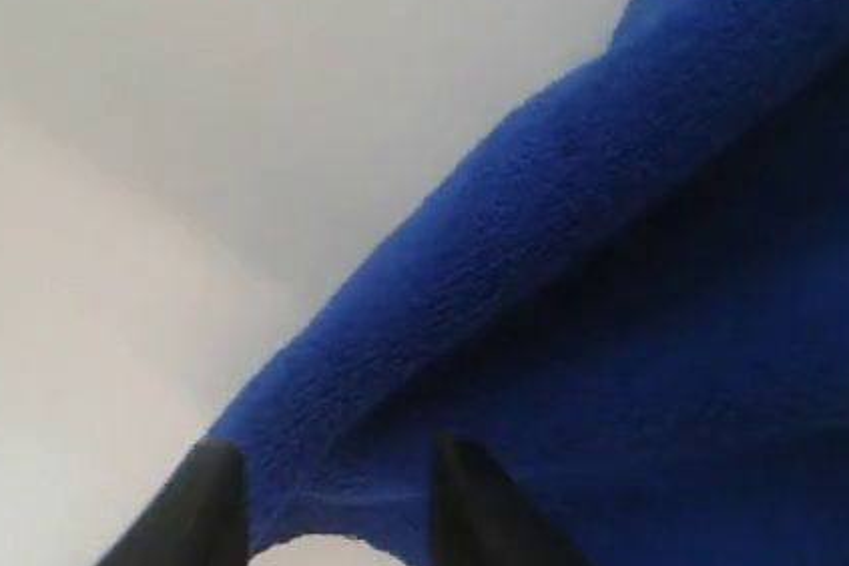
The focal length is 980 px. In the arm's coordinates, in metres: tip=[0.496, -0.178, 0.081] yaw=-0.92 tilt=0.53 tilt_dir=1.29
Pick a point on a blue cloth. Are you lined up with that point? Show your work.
Blue cloth: pixel (679, 292)
Going straight down, the gripper lands at: (384, 481)
Offset right in the image: about 0.039 m
Offset up in the image: about 0.027 m
Image right, in the arm's axes = (cos(yaw), sin(yaw)) = (cos(-0.92), sin(-0.92)) = (0.606, -0.796)
Image up, in the arm's axes = (-sin(yaw), cos(yaw)) = (0.796, 0.606)
Move = offset right * image right + offset up * image up = 0.039 * (0.606, -0.796) + 0.027 * (0.796, 0.606) = (0.045, -0.015) m
New position = tip + move = (0.496, -0.178) + (0.045, -0.015) = (0.541, -0.193) m
Distance to move = sqrt(0.045^2 + (-0.015)^2) = 0.047 m
Lined up (within 0.02 m)? 0.047 >= 0.02, so no
